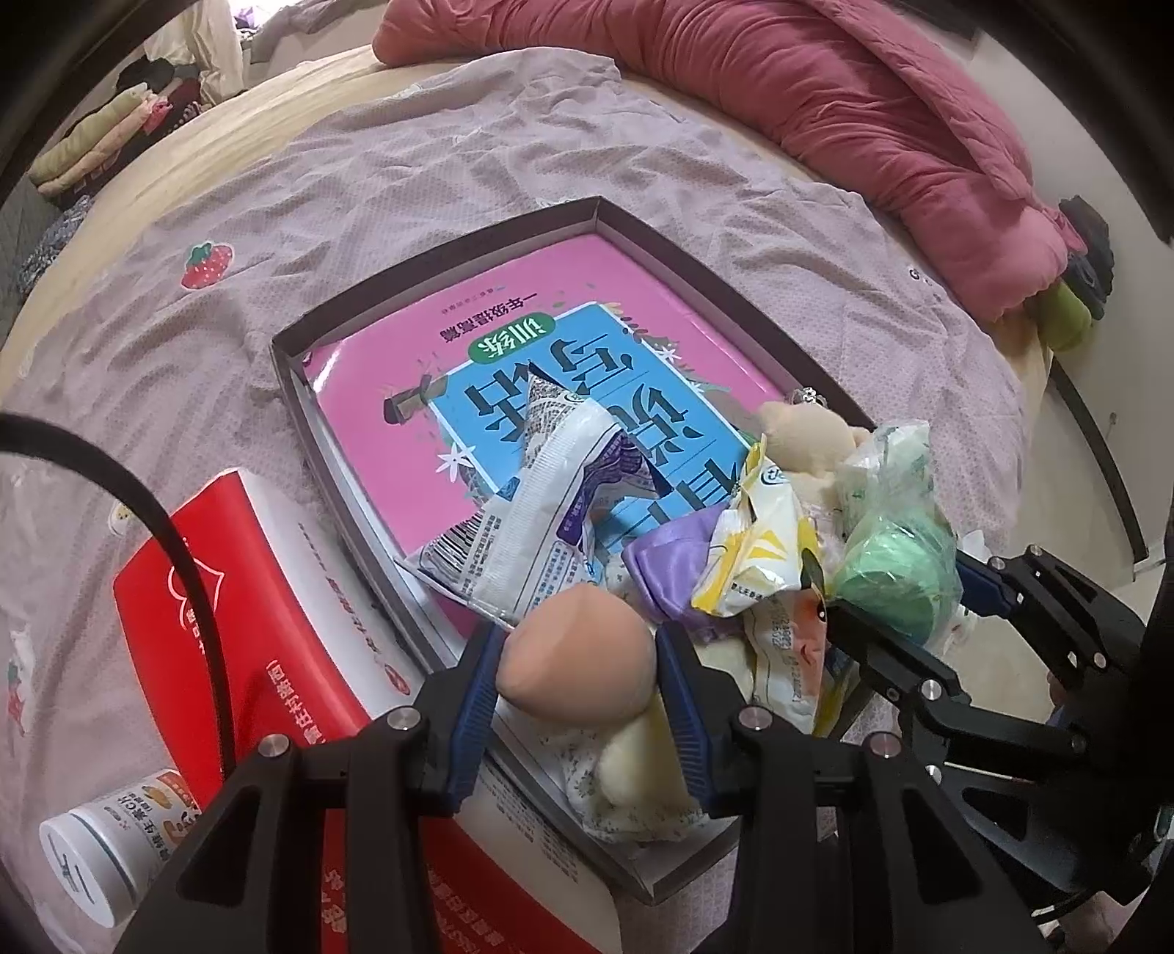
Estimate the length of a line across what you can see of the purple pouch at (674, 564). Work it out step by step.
Real size ≈ 2.7 cm
Edge pixels: (623, 562), (706, 566)
Apparent size = √((706 - 623)² + (566 - 562)²) = 83 px
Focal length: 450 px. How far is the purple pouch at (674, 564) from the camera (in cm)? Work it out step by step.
Distance = focal length × real size / apparent size = 450 × 2.7 / 83 = 14.6 cm
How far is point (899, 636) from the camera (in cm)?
11.5
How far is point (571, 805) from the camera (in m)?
0.14
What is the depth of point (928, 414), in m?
0.23
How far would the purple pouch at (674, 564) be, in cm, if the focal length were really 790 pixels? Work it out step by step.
Distance = focal length × real size / apparent size = 790 × 2.7 / 83 = 25.7 cm
